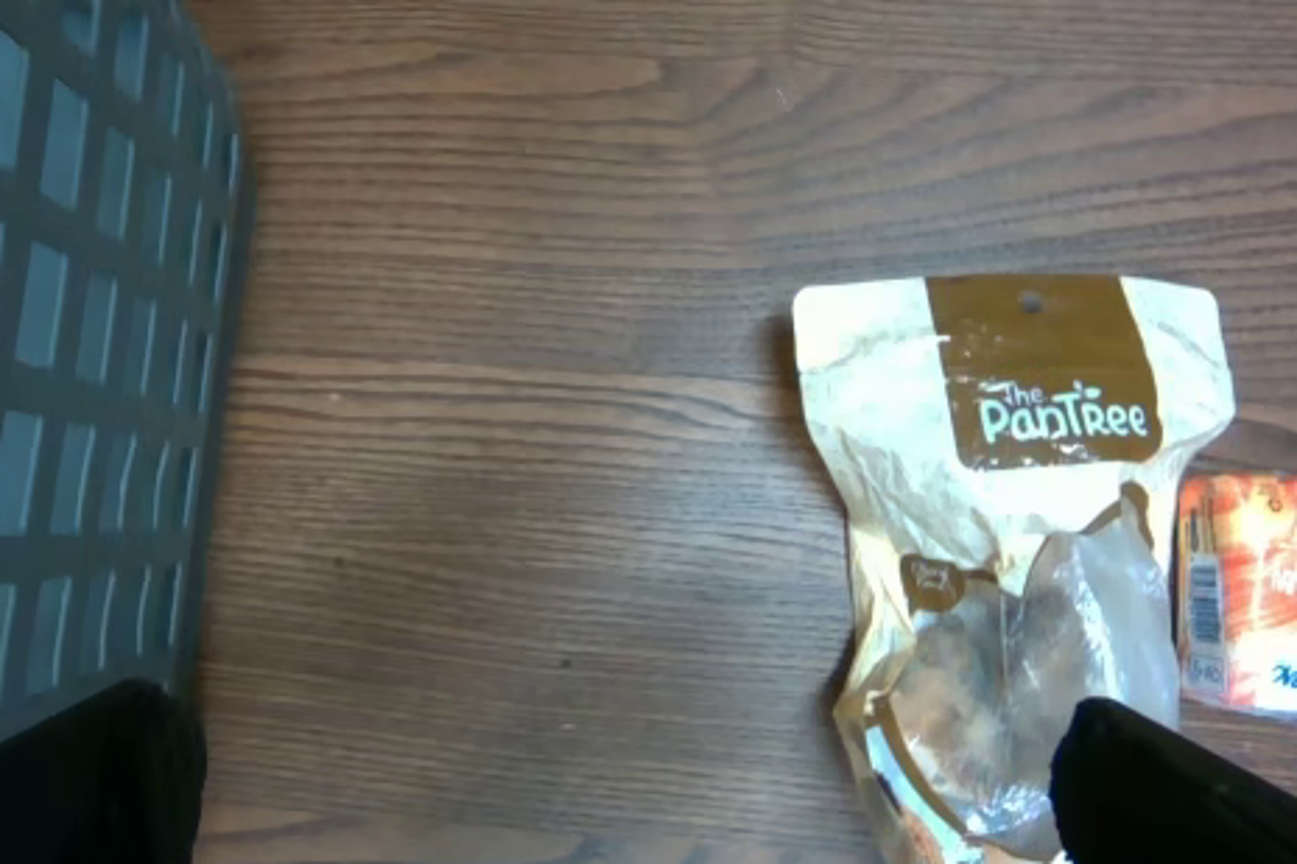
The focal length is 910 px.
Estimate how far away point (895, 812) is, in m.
0.273
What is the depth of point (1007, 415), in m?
0.279
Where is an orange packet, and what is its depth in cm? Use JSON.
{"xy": [1276, 571], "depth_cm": 29.1}
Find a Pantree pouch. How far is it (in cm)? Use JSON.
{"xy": [1016, 398], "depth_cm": 28.1}
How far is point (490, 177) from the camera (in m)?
0.343
